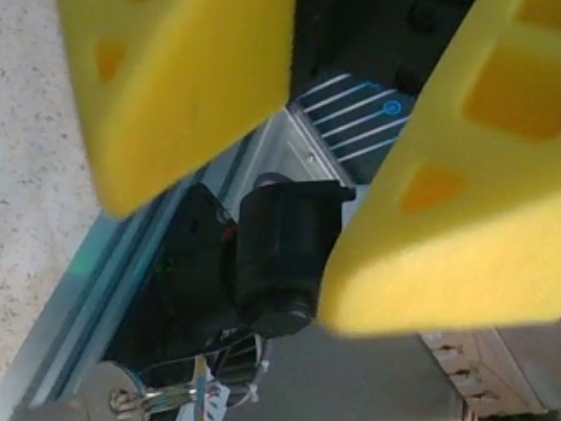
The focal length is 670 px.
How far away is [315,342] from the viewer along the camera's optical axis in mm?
641

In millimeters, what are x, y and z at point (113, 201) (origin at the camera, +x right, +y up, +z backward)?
(-23, 1, -91)

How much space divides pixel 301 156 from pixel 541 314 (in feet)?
2.081

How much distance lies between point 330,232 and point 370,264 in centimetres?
34.1

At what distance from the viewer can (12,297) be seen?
0.379 meters

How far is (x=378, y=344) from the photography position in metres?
0.747

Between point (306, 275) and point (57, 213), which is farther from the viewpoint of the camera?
point (57, 213)

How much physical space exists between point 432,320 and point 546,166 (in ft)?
0.070

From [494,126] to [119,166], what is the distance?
0.045 m

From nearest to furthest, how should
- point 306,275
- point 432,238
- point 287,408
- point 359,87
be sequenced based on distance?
point 432,238, point 306,275, point 287,408, point 359,87

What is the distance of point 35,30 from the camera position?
1.496 feet

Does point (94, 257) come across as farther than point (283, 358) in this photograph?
No

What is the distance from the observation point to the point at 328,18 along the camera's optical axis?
0.144m

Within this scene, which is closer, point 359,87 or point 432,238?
point 432,238

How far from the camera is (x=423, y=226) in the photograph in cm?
7.2

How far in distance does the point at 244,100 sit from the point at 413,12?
4.1 cm

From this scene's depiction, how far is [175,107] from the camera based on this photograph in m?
0.096

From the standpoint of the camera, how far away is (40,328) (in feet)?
1.275

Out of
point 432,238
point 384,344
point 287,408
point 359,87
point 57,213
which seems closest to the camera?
point 432,238

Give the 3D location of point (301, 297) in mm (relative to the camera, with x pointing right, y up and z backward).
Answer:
(12, -52, -401)

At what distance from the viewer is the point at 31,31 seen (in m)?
0.454

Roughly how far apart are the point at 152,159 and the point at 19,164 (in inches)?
13.74

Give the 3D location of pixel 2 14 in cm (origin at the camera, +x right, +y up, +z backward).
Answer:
(-18.4, 13.0, -43.6)
